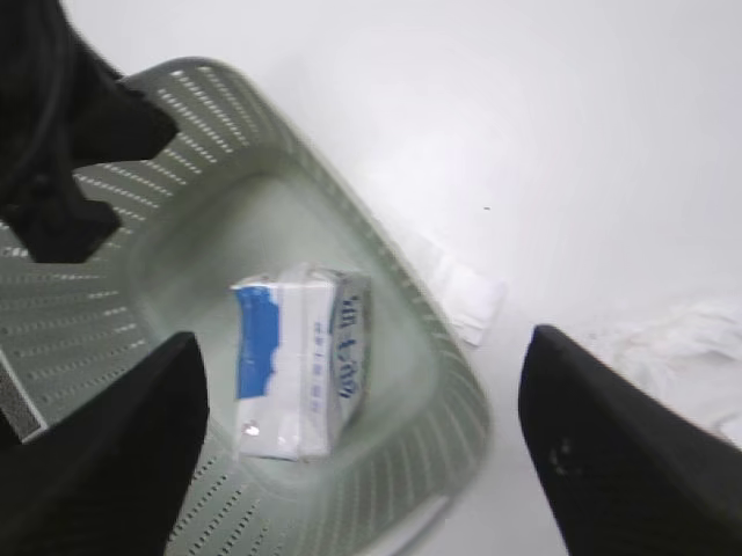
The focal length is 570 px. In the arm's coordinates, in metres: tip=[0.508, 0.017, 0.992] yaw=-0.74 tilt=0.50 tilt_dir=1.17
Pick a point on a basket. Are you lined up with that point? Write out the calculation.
Basket: at (382, 295)
Where the gripper would land: (427, 313)
Error right in the image ≈ -0.027 m
Error up in the image ≈ 0.010 m
Image right, in the arm's axes = (cos(yaw), sin(yaw)) = (cos(-0.74), sin(-0.74)) = (0.738, -0.674)
Image up, in the arm's axes = (-sin(yaw), cos(yaw)) = (0.674, 0.738)
Move = error right × image right + error up × image up = -0.027 × (0.738, -0.674) + 0.010 × (0.674, 0.738) = (-0.013, 0.026) m
New position = tip + move = (0.508, 0.017) + (-0.013, 0.026) = (0.495, 0.043) m
Distance to move = √((-0.013)² + 0.026²) = 0.029 m
Lined up (within 0.02 m)? 0.029 ≥ 0.02, so no
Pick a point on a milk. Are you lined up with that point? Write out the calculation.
Milk: at (300, 365)
Where the gripper would land: (427, 313)
Error right in the image ≈ -0.050 m
Error up in the image ≈ -0.018 m
Image right, in the arm's axes = (cos(yaw), sin(yaw)) = (cos(-0.74), sin(-0.74)) = (0.738, -0.674)
Image up, in the arm's axes = (-sin(yaw), cos(yaw)) = (0.674, 0.738)
Move = error right × image right + error up × image up = -0.050 × (0.738, -0.674) + (-0.018) × (0.674, 0.738) = (-0.049, 0.020) m
New position = tip + move = (0.508, 0.017) + (-0.049, 0.020) = (0.459, 0.037) m
Distance to move = √((-0.049)² + 0.020²) = 0.053 m
Lined up (within 0.02 m)? 0.053 ≥ 0.02, so no
